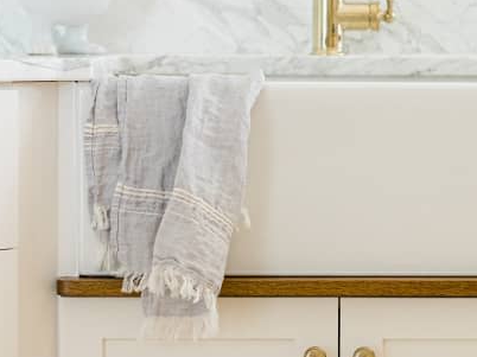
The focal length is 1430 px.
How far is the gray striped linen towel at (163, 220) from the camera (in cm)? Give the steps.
Edges: (183, 73), (149, 331)
Real size ≈ 30.8 cm
Apparent size = √((183 − 149)² + (331 − 73)²) = 260 px
Distance = focal length × real size ÷ apparent size = 1430 × 30.8 ÷ 260 = 169.4 cm
